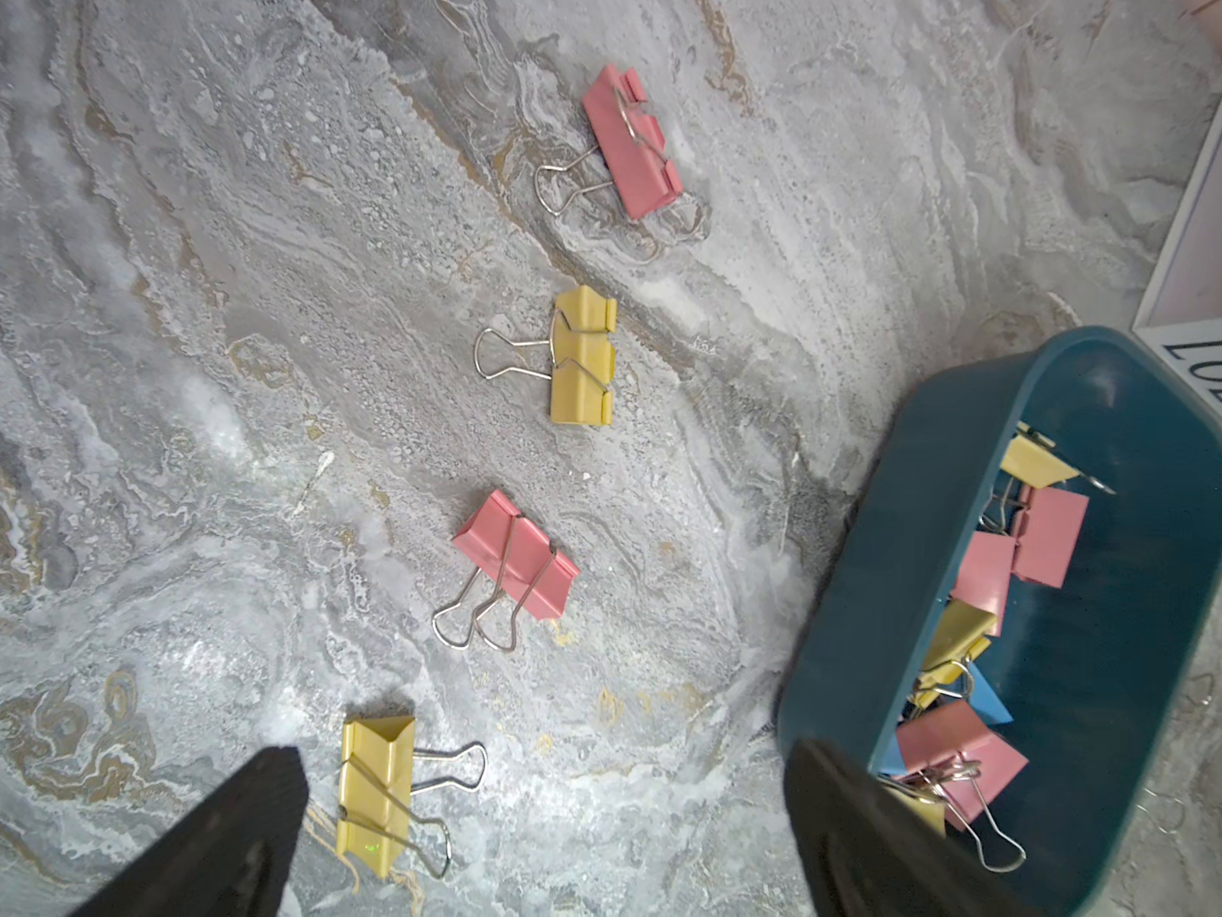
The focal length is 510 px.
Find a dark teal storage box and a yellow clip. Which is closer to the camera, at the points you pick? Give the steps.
Dark teal storage box: pixel (1084, 663), depth ~ 26.8 cm
Yellow clip: pixel (376, 740), depth ~ 19.6 cm
Depths: 19.6 < 26.8
Closer: yellow clip
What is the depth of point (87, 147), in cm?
17.3
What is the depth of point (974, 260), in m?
0.275
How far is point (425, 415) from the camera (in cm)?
20.7
